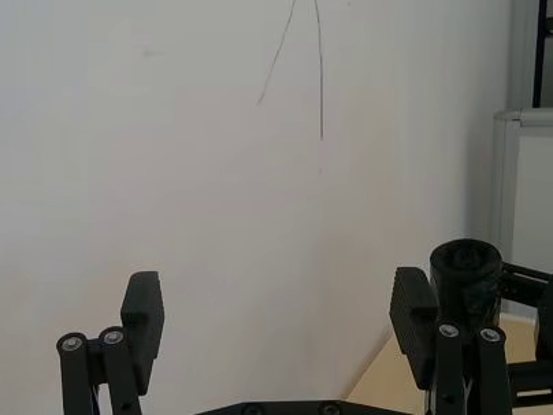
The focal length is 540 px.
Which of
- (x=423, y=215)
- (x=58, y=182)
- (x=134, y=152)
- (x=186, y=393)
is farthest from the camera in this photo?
(x=423, y=215)

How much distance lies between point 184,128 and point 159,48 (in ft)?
0.139

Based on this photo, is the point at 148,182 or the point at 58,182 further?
the point at 148,182

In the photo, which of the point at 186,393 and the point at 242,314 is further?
the point at 242,314

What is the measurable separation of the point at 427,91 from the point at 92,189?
0.491 meters

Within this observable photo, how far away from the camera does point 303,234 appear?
0.422m

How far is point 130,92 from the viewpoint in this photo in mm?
254

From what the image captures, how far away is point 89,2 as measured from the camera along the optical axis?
9.05 inches

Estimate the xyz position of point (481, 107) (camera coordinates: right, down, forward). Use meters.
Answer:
(0.329, -0.160, 0.884)

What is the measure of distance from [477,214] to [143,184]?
77.6 cm

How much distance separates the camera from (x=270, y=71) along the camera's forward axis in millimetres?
356

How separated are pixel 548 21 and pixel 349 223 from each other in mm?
892

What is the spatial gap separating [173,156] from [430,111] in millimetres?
444

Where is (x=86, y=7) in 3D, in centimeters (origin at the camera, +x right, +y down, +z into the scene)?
(-8.0, -8.4, 22.9)

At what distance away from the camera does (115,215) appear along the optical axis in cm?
25.2

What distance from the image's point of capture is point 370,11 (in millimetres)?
480

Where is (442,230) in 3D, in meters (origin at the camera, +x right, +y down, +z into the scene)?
(0.229, 0.033, 0.747)

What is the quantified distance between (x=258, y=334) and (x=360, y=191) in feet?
0.612

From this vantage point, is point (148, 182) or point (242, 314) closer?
point (148, 182)

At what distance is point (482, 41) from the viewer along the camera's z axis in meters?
0.849

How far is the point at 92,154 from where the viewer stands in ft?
0.781

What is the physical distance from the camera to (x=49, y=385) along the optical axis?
22.1 cm

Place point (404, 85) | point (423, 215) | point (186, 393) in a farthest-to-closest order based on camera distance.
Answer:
point (423, 215) → point (404, 85) → point (186, 393)
